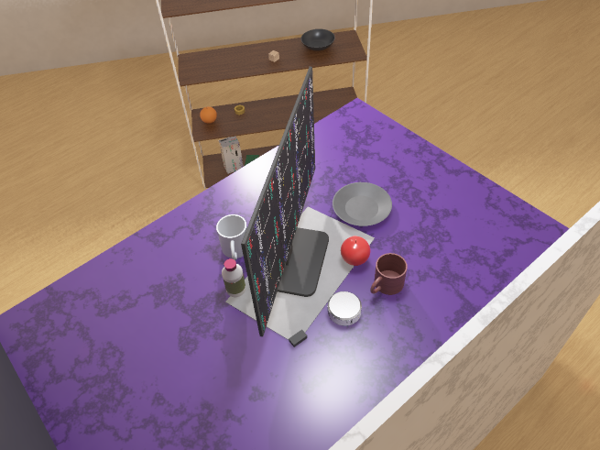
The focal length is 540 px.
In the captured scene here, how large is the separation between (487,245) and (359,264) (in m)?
0.365

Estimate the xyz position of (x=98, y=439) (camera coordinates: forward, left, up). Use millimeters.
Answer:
(1203, 453, -482)

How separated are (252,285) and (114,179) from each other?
1.936 metres

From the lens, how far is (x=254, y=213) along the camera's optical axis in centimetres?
104.0

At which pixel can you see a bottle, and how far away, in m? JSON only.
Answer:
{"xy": [234, 279], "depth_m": 1.366}

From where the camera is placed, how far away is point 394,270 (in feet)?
4.772

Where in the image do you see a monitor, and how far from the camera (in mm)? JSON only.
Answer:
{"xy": [284, 218], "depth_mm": 1289}

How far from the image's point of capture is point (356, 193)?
1640mm

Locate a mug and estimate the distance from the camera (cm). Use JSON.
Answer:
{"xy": [389, 268], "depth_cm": 145.5}

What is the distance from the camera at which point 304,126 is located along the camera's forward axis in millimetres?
1356

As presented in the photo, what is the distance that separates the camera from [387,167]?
5.634ft

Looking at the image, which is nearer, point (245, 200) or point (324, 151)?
point (245, 200)

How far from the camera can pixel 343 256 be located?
1447 mm

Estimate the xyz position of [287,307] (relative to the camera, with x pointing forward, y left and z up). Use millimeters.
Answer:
(1400, 33, -213)

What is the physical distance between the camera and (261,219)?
3.541 ft

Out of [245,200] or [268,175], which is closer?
[268,175]

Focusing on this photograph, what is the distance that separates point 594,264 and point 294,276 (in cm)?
69.6

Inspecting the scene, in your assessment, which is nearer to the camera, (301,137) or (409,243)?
(301,137)

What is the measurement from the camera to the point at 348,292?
1.384m

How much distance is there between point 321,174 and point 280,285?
1.439ft
